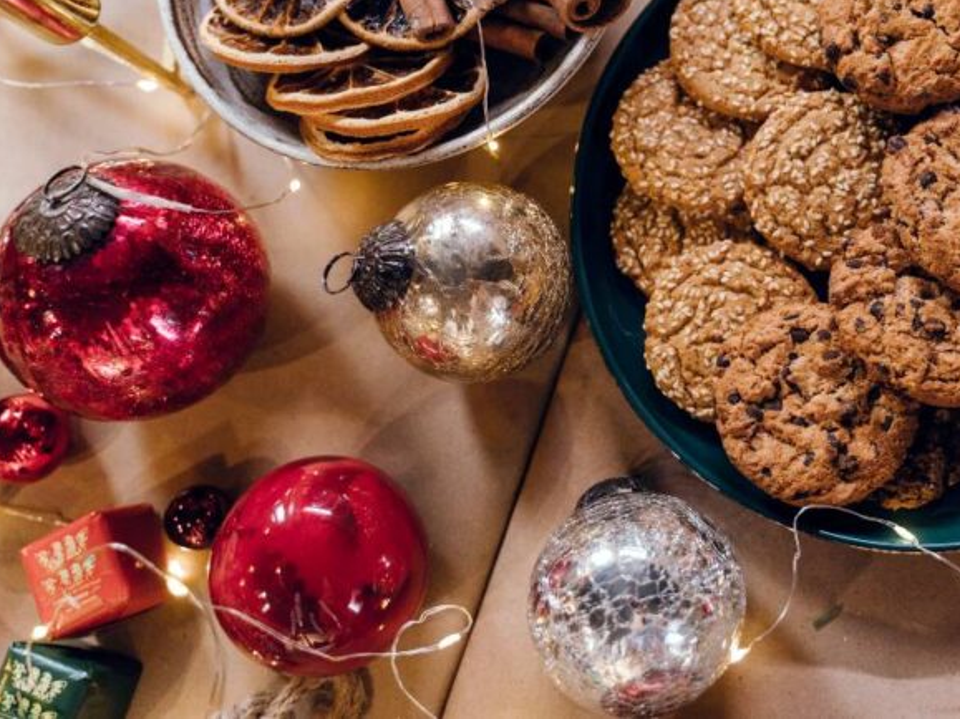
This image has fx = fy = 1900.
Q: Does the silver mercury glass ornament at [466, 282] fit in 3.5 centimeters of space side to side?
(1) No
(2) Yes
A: 1
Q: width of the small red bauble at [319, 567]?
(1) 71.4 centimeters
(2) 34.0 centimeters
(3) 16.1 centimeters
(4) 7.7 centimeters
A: 4
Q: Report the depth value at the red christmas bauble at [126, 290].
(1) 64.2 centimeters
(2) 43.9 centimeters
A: 1
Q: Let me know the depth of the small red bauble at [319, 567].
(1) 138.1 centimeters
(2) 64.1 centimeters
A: 2
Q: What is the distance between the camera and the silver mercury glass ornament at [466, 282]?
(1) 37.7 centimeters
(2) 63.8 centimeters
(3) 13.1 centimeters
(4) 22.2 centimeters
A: 2
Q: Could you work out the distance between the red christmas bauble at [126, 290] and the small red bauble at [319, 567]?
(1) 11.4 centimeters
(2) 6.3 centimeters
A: 1
